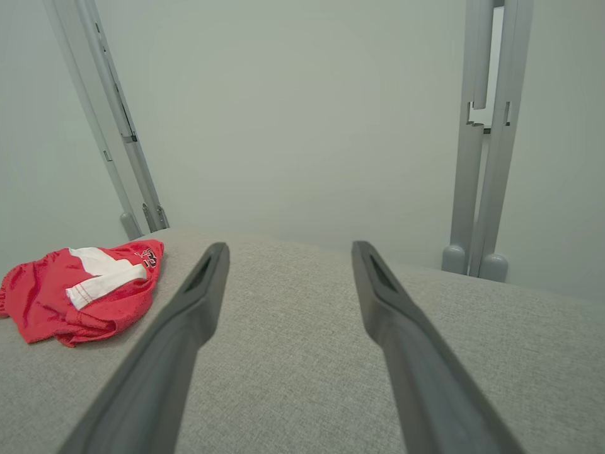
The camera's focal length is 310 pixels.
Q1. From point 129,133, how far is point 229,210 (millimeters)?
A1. About 472 millimeters, straight-line.

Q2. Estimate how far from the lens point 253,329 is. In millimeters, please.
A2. It's roughly 286 millimeters from the lens.

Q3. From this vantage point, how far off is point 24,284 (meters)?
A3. Approximately 0.372 meters.

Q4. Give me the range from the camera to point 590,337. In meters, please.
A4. 0.250 meters, roughly.

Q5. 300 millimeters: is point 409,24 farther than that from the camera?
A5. Yes.

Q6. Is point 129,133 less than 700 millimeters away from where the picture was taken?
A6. No.

